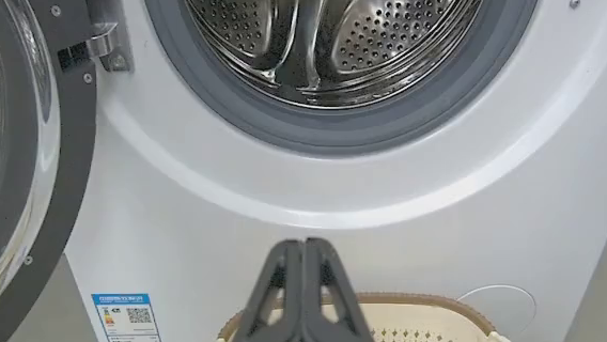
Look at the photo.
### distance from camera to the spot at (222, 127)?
Around 52.7 cm

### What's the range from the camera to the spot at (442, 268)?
Around 57.9 cm

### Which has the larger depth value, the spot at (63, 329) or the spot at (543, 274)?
The spot at (63, 329)

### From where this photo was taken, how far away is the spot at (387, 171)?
Around 54.1 cm

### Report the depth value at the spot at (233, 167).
Around 54.4 cm

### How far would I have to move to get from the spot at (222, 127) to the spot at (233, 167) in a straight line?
Around 4.2 cm

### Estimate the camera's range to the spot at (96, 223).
Around 55.9 cm

